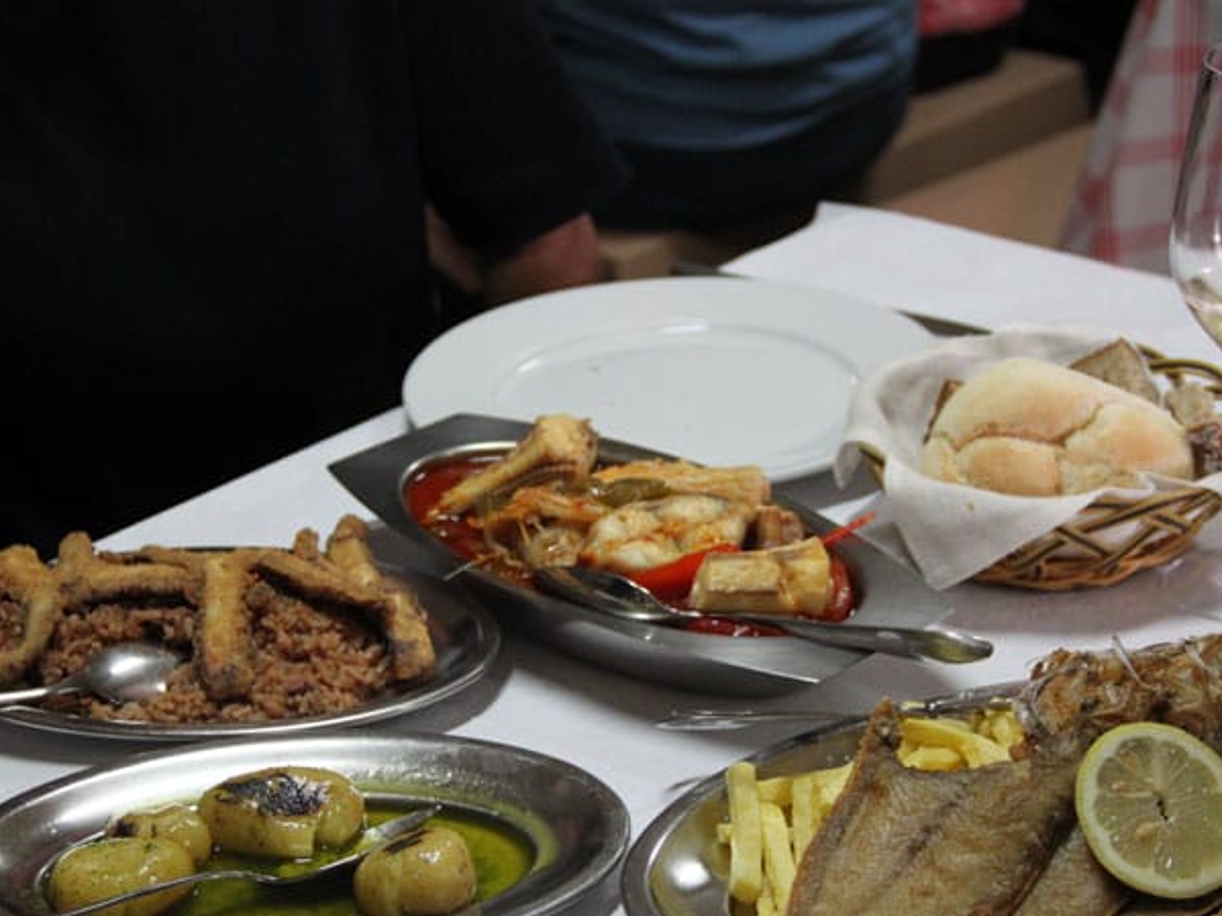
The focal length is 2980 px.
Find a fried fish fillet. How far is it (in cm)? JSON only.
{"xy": [1023, 821], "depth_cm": 96.2}
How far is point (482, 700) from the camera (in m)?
1.148
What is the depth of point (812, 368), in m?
1.421
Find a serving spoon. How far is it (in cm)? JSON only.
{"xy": [353, 857], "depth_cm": 100.5}
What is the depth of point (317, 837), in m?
1.020
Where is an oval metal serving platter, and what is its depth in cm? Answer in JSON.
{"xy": [374, 764], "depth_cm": 107.3}
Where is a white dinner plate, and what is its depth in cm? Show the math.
Pixel: (674, 366)
Edges: (413, 366), (919, 349)
Size in the image = sqrt((919 - 413)^2 + (366 - 349)^2) = 506 px
Physical size: about 24.4 cm
Depth = focal length * physical size / size in the image = 2980 * 24.4 / 506 = 143.7 cm
